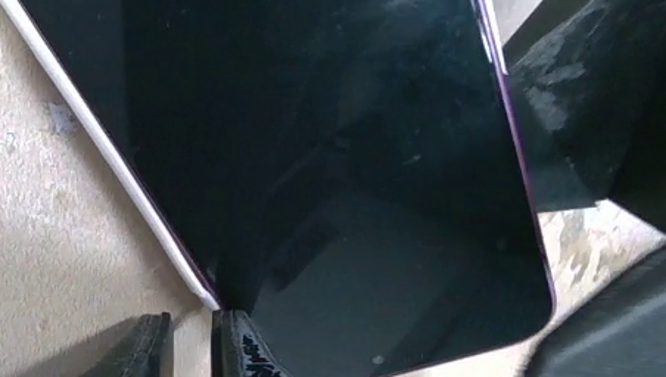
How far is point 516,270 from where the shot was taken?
6.32 inches

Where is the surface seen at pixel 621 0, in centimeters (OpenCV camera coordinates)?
(6.2, -4.1, 15.3)

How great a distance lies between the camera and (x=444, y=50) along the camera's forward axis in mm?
130

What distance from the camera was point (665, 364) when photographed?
0.11m

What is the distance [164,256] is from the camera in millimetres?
144

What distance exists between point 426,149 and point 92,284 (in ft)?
0.25

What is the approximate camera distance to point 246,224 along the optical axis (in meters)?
0.14

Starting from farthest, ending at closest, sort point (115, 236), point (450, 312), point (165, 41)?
point (450, 312) > point (115, 236) > point (165, 41)

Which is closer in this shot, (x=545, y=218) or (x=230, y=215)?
(x=230, y=215)

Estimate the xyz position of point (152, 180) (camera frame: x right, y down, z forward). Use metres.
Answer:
(-0.036, -0.002, 0.124)

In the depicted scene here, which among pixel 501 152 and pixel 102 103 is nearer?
pixel 102 103

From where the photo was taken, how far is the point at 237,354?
0.362ft

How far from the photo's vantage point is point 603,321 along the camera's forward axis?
0.10 metres

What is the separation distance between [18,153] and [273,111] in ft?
0.16

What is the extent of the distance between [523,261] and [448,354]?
3.2cm

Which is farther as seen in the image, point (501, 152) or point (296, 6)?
point (501, 152)

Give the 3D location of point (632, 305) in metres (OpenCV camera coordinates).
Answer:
(0.044, 0.018, 0.103)

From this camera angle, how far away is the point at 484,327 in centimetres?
16.8

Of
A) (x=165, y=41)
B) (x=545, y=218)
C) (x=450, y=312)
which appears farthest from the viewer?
(x=545, y=218)

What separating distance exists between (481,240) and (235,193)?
0.198 ft

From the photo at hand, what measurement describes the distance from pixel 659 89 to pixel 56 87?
0.15 m

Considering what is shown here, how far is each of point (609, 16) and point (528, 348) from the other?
19.6cm

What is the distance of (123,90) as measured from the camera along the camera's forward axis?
4.49 inches
